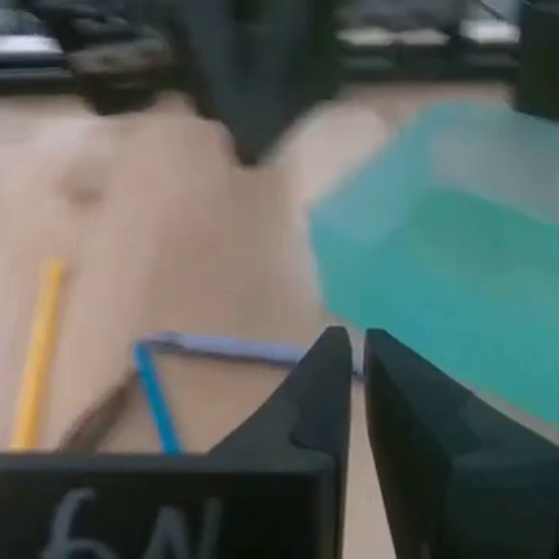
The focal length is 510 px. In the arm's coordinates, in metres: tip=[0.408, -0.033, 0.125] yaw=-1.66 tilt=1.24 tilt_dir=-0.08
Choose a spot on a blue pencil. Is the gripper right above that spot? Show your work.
Blue pencil: at (143, 356)
Where the gripper would land: below the picture
Error right in the picture ≈ -0.104 m
Error up in the picture ≈ 0.115 m
Picture right, in the arm's axes = (cos(yaw), sin(yaw)) = (cos(-1.66), sin(-1.66)) = (-0.089, -0.996)
Picture up, in the arm's axes = (-sin(yaw), cos(yaw)) = (0.996, -0.089)
Move = error right * picture right + error up * picture up = -0.104 * (-0.089, -0.996) + 0.115 * (0.996, -0.089) = (0.124, 0.093) m
New position = tip + move = (0.408, -0.033) + (0.124, 0.093) = (0.532, 0.060) m
Distance to move = sqrt(0.124^2 + 0.093^2) = 0.155 m
Lined up (within 0.02 m)? 0.155 >= 0.02, so no
